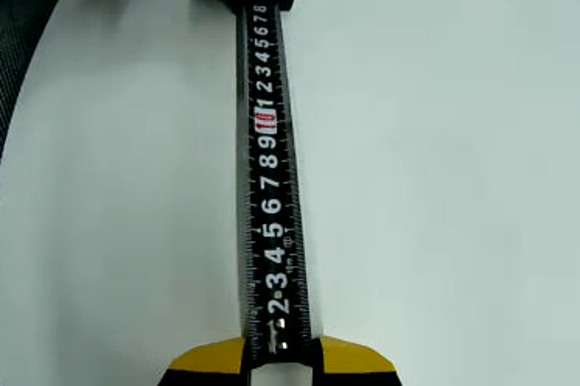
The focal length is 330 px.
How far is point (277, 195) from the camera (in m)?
0.125
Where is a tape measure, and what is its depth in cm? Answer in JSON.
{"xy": [276, 293], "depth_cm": 11.0}
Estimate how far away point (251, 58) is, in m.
0.154
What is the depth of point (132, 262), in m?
0.134
